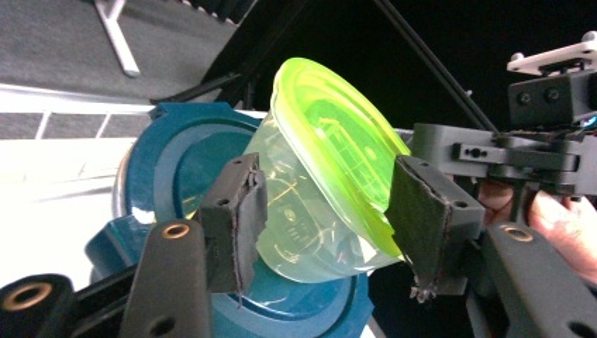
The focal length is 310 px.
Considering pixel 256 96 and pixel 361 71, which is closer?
pixel 361 71

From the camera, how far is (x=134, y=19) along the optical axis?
1.723 metres

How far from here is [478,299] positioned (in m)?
0.068

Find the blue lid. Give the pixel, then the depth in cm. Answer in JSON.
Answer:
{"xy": [169, 162], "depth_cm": 13.8}

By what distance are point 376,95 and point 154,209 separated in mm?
1212

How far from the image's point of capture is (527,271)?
0.179 ft

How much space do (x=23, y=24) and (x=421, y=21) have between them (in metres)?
1.545

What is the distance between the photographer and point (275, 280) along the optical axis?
14.4cm

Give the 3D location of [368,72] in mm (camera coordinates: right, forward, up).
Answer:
(281, 1235, 392)

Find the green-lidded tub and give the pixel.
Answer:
(317,175)

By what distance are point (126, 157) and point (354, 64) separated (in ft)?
4.110

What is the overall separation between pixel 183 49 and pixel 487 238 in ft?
6.885

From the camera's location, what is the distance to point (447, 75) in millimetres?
1067

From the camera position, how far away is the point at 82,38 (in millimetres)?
1369

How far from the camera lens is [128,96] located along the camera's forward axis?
135.2cm

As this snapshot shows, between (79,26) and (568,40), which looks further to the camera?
(79,26)

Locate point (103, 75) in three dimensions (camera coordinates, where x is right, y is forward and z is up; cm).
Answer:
(-85.3, 132.5, 41.1)

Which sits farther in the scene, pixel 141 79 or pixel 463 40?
pixel 141 79

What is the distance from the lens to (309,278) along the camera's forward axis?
5.68 inches
